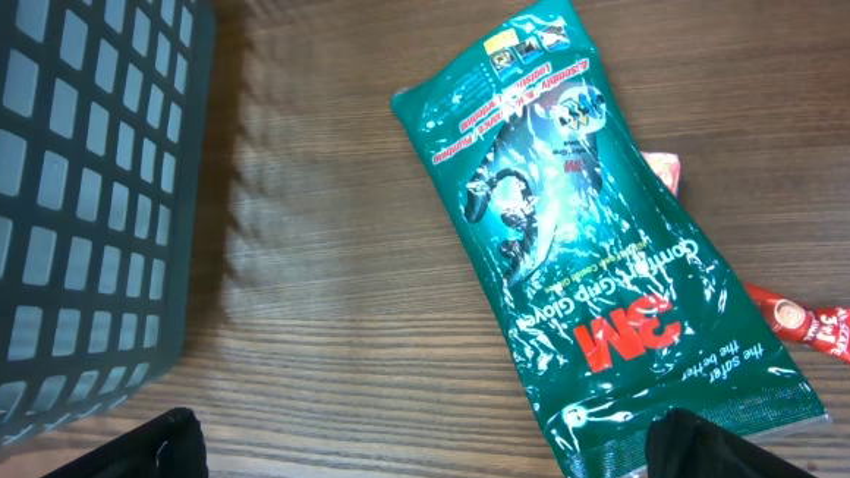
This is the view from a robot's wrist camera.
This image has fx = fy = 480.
Please report the distance between the lens and the green packet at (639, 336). (Unit: inches) Reply in plain English.
The camera is separated from the green packet by 10.7in.
Please report the left/right offset of the green packet from the gripper. (Unit: inches) Reply in plain English.
The left/right gap between the gripper fingers and the green packet measures 4.7in right.
